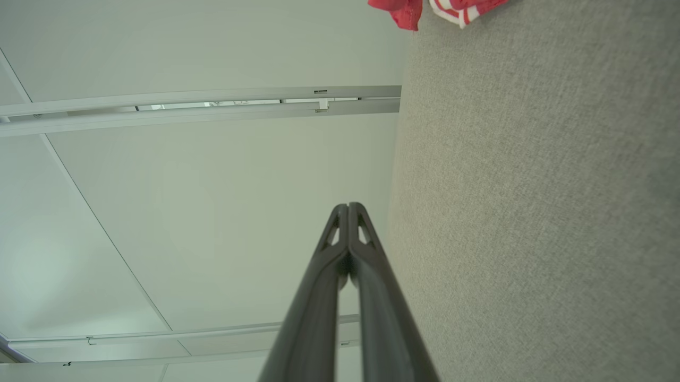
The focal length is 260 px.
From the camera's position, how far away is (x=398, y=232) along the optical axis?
16.65 inches

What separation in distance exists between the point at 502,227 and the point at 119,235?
1.098 meters

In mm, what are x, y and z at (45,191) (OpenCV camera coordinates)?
(-891, 6, 755)

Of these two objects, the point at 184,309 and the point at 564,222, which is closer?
the point at 564,222

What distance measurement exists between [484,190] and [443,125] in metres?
0.086

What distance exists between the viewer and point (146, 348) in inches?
46.88

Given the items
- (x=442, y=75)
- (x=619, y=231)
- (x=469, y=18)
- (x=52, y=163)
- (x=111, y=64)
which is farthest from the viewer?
(x=52, y=163)

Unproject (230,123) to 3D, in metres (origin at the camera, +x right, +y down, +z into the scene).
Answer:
(-0.298, -0.183, 0.719)

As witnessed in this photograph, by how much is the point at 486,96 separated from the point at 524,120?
4.2 cm

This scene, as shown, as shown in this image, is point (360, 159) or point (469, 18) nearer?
point (469, 18)

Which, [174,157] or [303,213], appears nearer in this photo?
[174,157]

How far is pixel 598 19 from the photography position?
112mm

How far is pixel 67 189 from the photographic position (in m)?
0.758

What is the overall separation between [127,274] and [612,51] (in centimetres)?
128.9

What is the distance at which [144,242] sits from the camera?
0.886 metres

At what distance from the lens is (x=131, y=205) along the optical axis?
809mm

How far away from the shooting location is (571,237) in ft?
0.448

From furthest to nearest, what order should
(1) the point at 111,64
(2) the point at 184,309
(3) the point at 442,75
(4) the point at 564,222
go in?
1. (2) the point at 184,309
2. (1) the point at 111,64
3. (3) the point at 442,75
4. (4) the point at 564,222

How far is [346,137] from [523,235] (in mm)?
638

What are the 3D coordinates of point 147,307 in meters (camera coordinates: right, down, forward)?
(-0.783, 0.488, 1.053)

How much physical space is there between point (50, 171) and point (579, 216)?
1.131 meters

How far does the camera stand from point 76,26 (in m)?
0.576

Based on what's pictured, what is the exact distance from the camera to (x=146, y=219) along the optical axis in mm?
841
